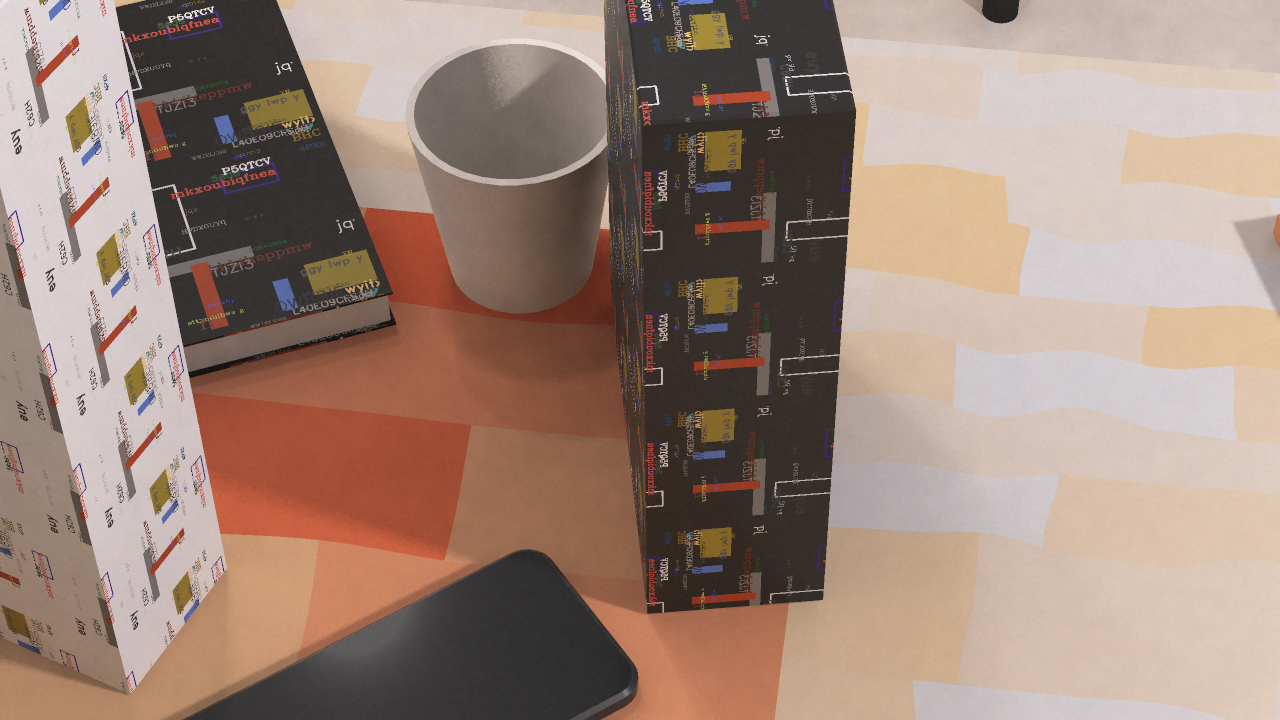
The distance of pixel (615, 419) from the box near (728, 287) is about 7 in.
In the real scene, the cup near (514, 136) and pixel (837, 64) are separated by 11 in, point to point.
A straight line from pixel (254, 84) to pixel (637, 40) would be 13 in long.
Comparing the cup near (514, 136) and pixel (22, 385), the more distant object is the cup near (514, 136).
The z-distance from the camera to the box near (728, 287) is 31 in.
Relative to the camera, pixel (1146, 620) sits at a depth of 35 in.
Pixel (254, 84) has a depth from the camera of 41 in.
